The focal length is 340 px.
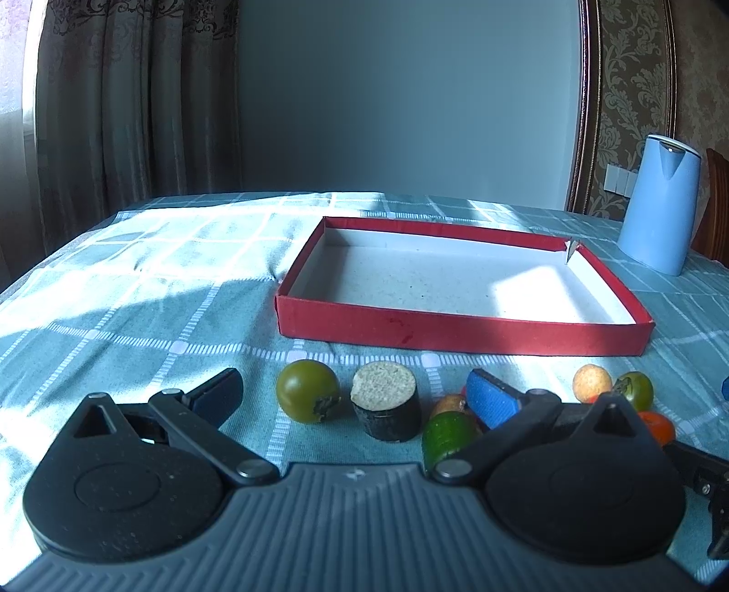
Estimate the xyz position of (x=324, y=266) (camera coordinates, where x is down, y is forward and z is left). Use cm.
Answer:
(-2.2, 34.2, 3.2)

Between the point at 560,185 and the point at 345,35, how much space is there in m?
0.897

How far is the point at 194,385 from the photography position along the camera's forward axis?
18.9 centimetres

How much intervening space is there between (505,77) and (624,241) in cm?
72.8

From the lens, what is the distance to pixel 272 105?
110.5 centimetres

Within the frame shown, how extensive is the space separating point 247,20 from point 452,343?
1.385 m

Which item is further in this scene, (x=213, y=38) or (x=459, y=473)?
(x=213, y=38)

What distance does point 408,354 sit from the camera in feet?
0.753

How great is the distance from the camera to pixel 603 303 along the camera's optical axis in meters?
0.289

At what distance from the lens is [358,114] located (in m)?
1.063

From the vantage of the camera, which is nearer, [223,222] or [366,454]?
[366,454]

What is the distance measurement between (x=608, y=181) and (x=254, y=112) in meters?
1.277

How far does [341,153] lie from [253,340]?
1.048 m

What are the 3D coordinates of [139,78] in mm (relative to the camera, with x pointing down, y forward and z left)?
(-563, 641, 580)

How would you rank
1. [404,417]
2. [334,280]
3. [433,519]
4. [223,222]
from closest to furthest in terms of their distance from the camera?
1. [433,519]
2. [404,417]
3. [334,280]
4. [223,222]

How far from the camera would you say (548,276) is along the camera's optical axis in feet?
1.127

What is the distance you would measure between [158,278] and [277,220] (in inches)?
7.80

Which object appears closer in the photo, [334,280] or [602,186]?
[334,280]

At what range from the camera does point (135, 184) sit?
2.410 feet

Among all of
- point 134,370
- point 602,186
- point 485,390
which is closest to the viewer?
point 485,390

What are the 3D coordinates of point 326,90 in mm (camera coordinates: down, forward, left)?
(-694, 1045, 101)

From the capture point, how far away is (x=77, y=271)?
30.9 cm

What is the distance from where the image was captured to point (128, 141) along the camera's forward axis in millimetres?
667
